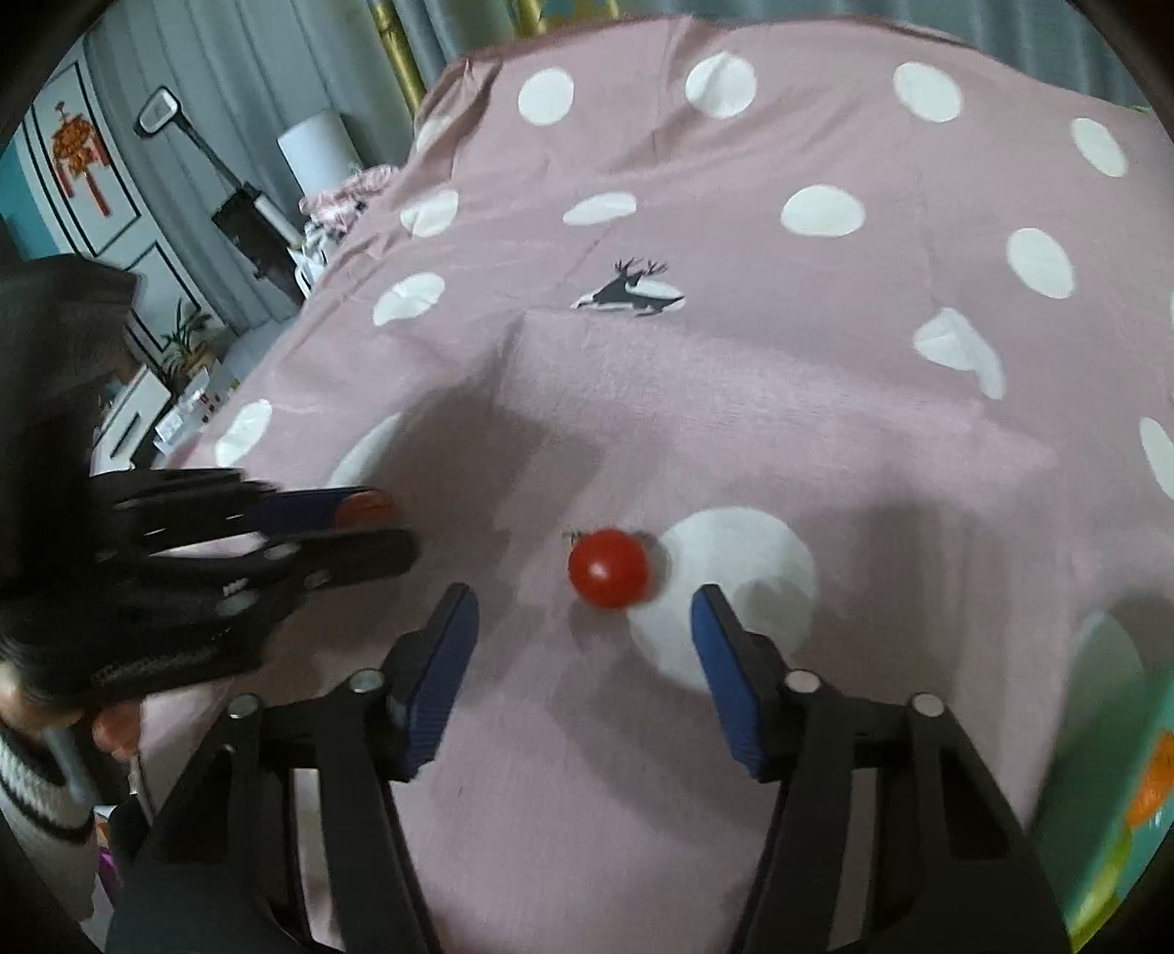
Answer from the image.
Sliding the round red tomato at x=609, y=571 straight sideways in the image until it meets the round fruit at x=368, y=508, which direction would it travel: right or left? Left
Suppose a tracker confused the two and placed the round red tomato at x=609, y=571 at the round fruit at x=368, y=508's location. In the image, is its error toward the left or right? Left
